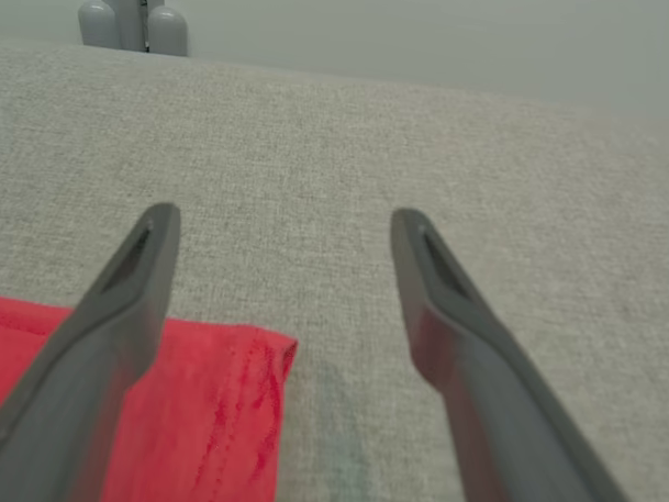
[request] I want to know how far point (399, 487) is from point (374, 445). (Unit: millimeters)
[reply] 11 mm
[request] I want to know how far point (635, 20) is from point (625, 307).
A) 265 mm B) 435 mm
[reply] B
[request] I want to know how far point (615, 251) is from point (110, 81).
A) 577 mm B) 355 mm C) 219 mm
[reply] C
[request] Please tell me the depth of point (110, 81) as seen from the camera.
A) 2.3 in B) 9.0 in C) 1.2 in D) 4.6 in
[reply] B
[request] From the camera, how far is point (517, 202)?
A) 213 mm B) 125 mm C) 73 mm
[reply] A
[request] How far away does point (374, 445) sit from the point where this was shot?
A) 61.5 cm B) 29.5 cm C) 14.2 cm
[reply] C
